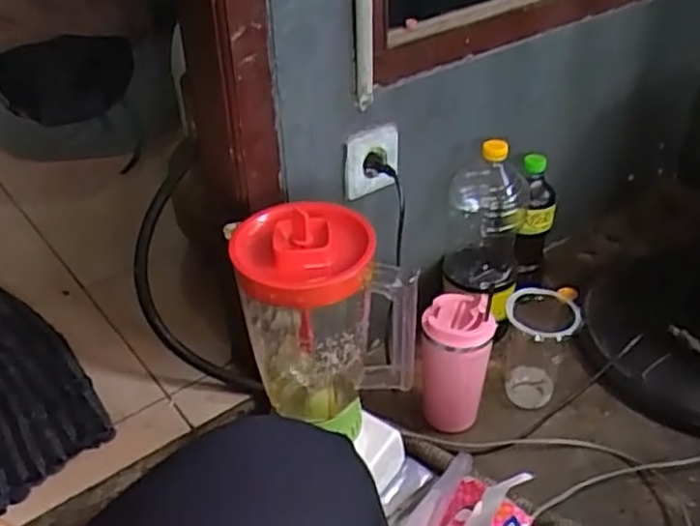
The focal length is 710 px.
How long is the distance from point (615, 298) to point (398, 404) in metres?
0.368

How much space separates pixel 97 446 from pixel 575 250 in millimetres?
810

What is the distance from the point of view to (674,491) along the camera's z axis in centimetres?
82.8

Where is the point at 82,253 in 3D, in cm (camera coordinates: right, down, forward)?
(-44.4, -1.5, 117.9)

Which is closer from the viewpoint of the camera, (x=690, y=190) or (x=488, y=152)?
(x=488, y=152)

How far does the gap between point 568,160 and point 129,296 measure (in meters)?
0.719

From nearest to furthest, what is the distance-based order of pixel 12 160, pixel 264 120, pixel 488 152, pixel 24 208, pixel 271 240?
pixel 271 240 → pixel 264 120 → pixel 488 152 → pixel 24 208 → pixel 12 160

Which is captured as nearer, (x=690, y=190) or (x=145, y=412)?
(x=145, y=412)

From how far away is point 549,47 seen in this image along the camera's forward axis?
97.4cm

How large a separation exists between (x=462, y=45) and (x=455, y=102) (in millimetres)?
82

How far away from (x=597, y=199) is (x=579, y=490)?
59.0cm

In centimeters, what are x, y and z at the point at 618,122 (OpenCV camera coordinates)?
(44.4, -23.3, 117.4)

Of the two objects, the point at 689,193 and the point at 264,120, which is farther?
the point at 689,193

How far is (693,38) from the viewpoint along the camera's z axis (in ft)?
3.953

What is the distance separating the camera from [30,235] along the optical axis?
1.174 m

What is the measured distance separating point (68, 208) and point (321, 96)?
0.765 m

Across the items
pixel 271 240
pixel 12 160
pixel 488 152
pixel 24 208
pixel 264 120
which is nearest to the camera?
pixel 271 240

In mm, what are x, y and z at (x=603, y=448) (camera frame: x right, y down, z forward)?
(318, 232, 888)

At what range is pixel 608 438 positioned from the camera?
90.5 centimetres

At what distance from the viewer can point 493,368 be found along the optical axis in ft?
3.242

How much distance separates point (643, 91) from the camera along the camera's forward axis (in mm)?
1208

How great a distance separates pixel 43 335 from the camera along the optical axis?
1.010 m

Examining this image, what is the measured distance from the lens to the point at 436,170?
3.154 ft
